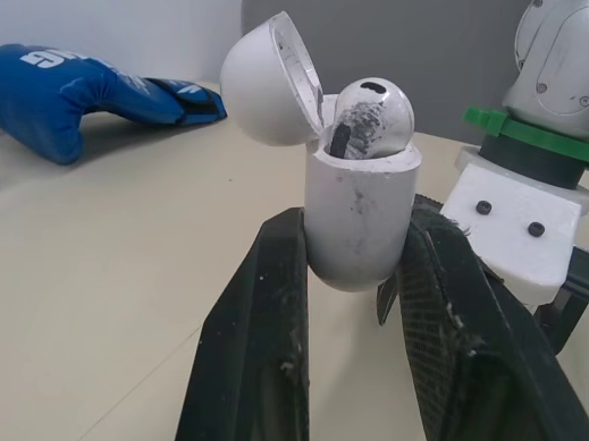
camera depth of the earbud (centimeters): 7
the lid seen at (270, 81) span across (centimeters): 2
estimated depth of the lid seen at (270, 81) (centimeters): 7
